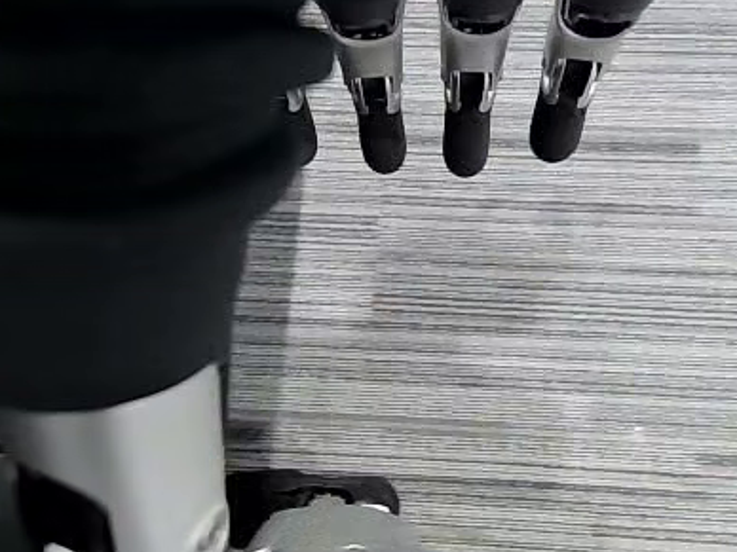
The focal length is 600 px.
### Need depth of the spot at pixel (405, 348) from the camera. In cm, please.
58.8

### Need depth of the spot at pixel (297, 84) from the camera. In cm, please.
7.5

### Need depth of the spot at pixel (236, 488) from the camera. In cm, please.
56.8

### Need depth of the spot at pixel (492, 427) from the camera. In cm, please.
55.8

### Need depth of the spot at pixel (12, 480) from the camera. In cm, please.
24.0

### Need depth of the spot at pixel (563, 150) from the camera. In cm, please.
18.1

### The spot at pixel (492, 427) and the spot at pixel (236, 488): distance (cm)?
25.0

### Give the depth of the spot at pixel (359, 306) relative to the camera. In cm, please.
60.5

